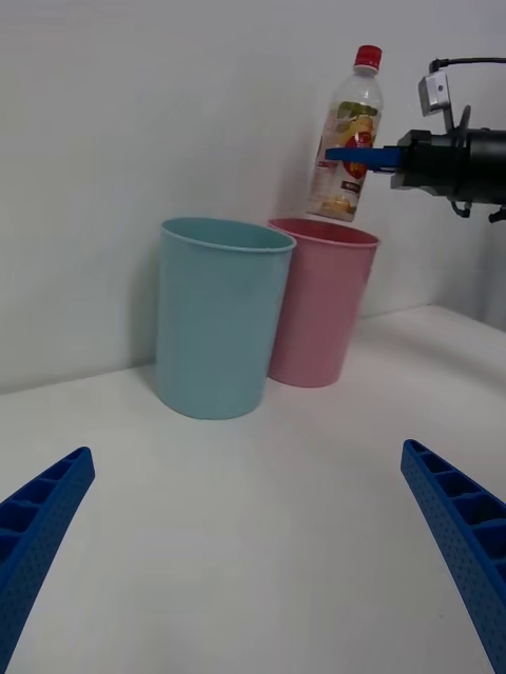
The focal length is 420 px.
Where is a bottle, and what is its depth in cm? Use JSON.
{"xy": [344, 143], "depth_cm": 49.5}
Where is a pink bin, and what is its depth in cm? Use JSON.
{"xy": [319, 305], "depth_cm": 52.8}
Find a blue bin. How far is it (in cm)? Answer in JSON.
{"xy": [219, 316], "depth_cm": 43.3}
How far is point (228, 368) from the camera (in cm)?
46.2
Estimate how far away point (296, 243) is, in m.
0.505
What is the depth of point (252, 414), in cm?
50.6
